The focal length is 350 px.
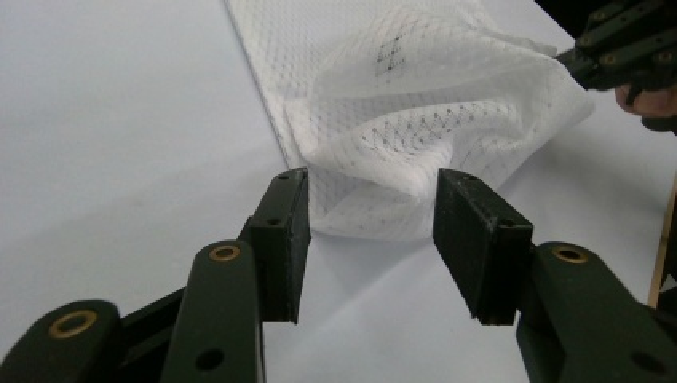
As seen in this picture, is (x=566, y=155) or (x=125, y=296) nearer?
(x=125, y=296)

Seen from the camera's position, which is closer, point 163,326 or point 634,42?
point 163,326

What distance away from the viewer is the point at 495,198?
0.09 meters

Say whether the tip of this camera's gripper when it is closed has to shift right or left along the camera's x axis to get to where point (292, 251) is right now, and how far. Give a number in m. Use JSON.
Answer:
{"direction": "left", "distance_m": 0.021}

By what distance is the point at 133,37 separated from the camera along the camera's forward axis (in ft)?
0.61

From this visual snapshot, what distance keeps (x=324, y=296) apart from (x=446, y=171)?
0.09 metres

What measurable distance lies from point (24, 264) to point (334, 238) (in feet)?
0.41

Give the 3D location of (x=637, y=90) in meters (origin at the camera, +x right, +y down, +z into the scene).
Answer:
(0.184, -0.061, 0.209)

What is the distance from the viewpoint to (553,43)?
16.95 inches

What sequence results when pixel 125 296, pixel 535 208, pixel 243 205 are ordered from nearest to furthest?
pixel 125 296, pixel 243 205, pixel 535 208

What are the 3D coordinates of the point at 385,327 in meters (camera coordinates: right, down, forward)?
(0.024, 0.066, 0.167)

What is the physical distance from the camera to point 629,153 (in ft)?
1.21

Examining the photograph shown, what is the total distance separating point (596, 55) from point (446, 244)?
7.18 inches

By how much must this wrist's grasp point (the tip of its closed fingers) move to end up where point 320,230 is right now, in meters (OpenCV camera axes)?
(-0.019, 0.013, 0.061)

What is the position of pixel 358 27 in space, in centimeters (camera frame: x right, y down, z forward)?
(1.7, -13.0, 27.5)

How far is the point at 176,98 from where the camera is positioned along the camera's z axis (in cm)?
17.9

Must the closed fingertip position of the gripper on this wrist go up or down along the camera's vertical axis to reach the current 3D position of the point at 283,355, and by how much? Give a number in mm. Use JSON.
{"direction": "down", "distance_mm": 62}

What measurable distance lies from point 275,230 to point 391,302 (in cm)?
11.9

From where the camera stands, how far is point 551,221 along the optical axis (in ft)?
0.85

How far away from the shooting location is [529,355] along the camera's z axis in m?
0.07

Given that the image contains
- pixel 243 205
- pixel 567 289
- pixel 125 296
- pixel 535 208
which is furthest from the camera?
pixel 535 208

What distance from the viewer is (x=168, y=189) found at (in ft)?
0.51

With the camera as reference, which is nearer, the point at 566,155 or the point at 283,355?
the point at 283,355

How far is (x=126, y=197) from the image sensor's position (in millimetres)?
148

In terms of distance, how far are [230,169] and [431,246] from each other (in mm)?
119

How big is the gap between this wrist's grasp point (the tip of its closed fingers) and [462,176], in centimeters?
3.1

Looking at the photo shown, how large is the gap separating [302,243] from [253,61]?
0.16 metres
